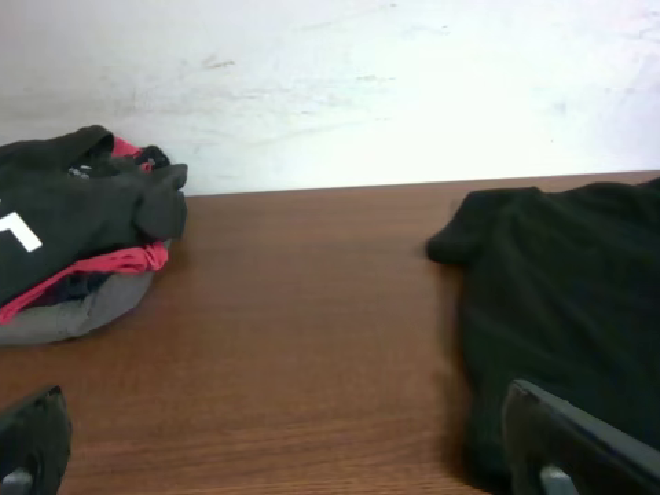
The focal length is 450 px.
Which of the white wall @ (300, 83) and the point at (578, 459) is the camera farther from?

The white wall @ (300, 83).

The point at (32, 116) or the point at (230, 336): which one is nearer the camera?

The point at (230, 336).

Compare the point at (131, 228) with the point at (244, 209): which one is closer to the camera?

The point at (131, 228).

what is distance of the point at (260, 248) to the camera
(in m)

Roughly 0.488 metres.

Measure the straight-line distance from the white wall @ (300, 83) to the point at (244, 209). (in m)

Roughly 0.174 metres.

